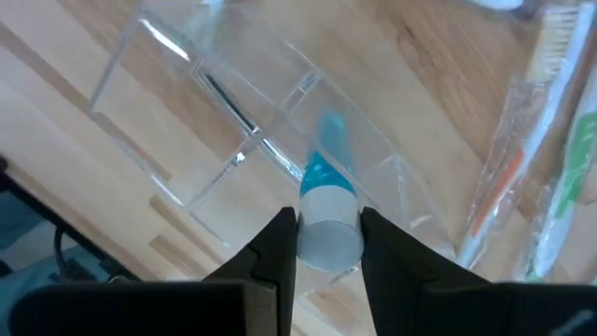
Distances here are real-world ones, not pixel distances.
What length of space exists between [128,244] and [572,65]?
342mm

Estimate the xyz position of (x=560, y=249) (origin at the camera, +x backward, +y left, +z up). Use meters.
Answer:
(-0.187, -0.163, -0.050)

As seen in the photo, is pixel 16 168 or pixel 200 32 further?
pixel 16 168

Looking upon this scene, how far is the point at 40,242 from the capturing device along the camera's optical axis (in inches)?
12.31

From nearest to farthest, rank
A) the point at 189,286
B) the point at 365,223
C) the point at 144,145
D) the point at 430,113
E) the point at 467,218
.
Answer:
the point at 189,286, the point at 365,223, the point at 430,113, the point at 467,218, the point at 144,145

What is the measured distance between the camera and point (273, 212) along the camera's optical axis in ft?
0.743

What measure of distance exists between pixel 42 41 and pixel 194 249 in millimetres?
188

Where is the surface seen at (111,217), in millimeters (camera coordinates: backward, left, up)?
(-273, 169, -43)

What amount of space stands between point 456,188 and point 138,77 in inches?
8.40

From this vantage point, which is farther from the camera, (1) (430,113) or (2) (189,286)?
(1) (430,113)

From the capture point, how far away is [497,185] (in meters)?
0.177

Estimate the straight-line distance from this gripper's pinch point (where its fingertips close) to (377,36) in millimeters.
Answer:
102

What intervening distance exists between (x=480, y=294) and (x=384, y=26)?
14.2 centimetres

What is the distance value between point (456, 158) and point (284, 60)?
114mm

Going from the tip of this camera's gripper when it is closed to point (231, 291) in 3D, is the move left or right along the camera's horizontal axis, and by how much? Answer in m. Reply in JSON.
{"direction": "left", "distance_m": 0.018}

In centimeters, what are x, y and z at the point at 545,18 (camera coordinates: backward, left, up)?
(-13.4, -10.9, 6.7)

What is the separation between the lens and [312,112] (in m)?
0.181

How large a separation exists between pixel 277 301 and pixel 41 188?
314 millimetres

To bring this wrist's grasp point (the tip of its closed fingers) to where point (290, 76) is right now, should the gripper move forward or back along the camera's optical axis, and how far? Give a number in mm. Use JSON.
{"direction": "forward", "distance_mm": 65}

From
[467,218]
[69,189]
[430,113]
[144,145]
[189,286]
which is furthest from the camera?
[69,189]

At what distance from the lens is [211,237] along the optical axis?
0.255m

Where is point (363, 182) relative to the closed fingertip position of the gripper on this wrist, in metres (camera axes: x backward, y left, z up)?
(-0.087, -0.031, 0.010)

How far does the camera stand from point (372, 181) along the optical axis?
0.194 metres

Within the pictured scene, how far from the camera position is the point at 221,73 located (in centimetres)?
18.3

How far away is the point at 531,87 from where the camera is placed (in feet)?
0.485

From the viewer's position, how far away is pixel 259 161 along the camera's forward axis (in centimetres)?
20.7
